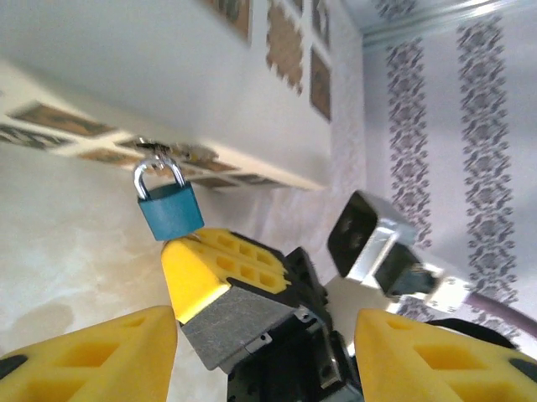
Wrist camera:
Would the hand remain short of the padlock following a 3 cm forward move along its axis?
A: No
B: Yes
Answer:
B: Yes
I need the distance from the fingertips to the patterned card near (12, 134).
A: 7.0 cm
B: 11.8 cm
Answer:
B: 11.8 cm
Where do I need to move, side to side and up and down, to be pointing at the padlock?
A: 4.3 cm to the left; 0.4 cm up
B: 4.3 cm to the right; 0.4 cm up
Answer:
A: 4.3 cm to the left; 0.4 cm up
